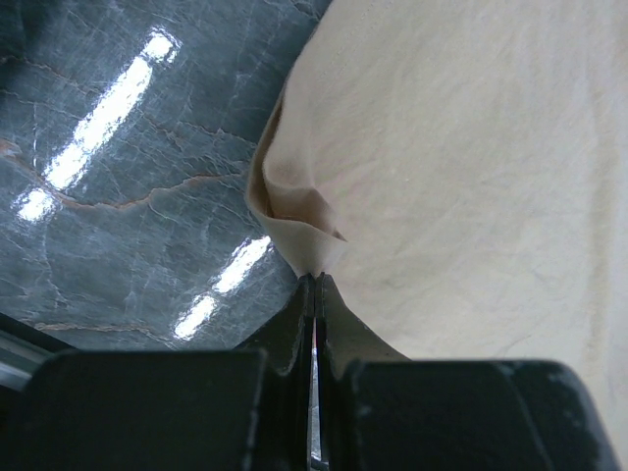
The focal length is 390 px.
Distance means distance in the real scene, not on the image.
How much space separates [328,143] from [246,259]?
0.223 feet

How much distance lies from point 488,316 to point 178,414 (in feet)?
0.823

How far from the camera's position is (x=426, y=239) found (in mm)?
212

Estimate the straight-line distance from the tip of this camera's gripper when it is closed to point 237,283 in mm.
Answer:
58

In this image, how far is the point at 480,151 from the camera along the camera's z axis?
0.202 m

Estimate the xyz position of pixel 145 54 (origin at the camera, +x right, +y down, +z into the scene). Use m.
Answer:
(-0.067, -0.070, 0.147)

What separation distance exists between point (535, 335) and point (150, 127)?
272mm

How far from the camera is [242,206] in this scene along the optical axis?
0.585 feet

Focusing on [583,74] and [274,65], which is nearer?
[274,65]

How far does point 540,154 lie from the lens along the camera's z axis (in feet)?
0.701

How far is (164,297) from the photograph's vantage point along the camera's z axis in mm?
183

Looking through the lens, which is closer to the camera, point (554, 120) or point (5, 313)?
point (5, 313)

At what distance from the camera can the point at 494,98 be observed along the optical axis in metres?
0.194

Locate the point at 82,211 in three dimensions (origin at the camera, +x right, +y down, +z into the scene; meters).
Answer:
(-0.099, -0.011, 0.160)

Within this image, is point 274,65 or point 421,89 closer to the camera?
point 274,65

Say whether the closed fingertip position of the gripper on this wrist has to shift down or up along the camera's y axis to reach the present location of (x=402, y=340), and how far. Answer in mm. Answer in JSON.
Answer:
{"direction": "down", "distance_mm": 45}

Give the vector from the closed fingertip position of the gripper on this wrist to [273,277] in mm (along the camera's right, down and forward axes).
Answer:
(-22, 2, 47)

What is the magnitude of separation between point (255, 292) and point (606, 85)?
0.222 meters

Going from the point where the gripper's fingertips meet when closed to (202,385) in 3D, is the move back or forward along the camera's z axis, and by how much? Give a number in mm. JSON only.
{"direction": "back", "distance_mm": 117}

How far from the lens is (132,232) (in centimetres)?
16.9

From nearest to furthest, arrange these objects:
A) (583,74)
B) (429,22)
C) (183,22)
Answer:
(183,22) < (429,22) < (583,74)

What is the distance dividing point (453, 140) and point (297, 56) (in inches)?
3.51

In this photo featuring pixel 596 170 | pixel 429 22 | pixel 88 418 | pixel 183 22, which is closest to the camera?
pixel 88 418

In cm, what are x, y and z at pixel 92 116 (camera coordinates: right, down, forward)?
(-8.9, -4.7, 14.9)

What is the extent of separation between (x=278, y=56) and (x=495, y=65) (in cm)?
10.8

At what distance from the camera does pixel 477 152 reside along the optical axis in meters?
0.202

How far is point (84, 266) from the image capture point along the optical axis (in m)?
0.168
